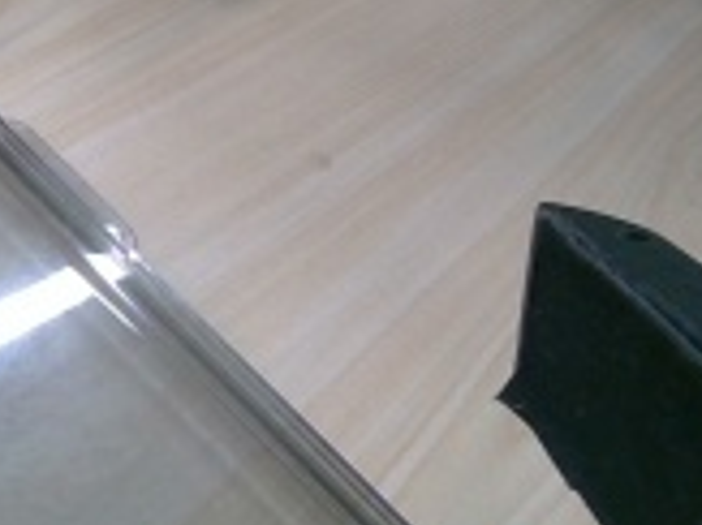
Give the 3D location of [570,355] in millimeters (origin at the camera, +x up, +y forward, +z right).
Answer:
(-9, 99, 21)

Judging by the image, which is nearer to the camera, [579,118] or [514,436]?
[514,436]

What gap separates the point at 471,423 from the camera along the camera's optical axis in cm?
22.3

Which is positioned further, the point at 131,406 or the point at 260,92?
the point at 260,92

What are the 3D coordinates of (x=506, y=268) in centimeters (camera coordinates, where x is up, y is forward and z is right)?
(-0.1, 25.7, 3.8)

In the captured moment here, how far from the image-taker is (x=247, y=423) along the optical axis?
194 millimetres

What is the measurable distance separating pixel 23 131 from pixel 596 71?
0.20 meters

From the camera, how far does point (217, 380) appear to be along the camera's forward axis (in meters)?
0.20

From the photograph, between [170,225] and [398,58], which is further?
[398,58]

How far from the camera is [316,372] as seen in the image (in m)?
0.21

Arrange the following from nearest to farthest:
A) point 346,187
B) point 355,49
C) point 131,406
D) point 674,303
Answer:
1. point 674,303
2. point 131,406
3. point 346,187
4. point 355,49

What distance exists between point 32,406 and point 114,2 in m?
0.12

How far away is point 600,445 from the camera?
9.5cm

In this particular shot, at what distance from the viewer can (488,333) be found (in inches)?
9.49

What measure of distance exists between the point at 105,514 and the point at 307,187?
10.3 centimetres

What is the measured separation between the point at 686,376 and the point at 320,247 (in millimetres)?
154

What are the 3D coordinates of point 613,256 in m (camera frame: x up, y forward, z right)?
(0.001, 0.096, 0.024)

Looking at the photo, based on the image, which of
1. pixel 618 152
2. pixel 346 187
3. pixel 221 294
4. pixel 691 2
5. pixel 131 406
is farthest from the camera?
pixel 691 2

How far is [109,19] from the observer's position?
0.799ft

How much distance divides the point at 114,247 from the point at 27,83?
51 millimetres

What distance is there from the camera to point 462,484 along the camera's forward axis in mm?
213

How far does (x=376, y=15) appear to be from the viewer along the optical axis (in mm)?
296

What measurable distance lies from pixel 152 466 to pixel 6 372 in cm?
3.4
